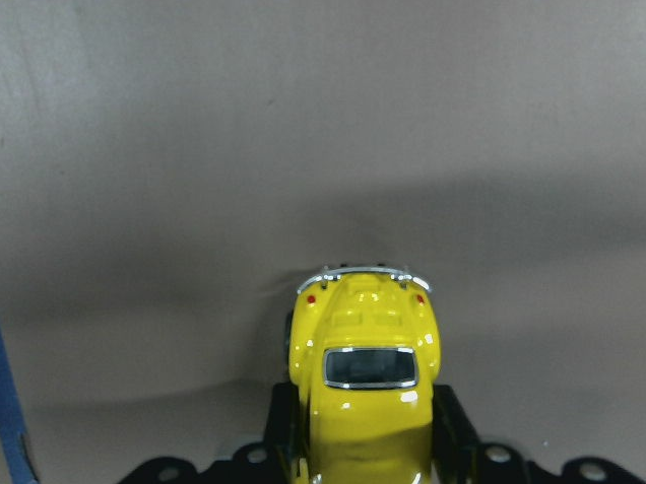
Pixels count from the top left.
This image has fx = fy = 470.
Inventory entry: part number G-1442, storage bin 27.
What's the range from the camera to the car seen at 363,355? approx. 13 cm
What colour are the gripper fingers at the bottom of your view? Black
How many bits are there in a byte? Eight bits
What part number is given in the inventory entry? G-1442
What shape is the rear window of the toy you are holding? Rounded rectangle
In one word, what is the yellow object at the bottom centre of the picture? Car
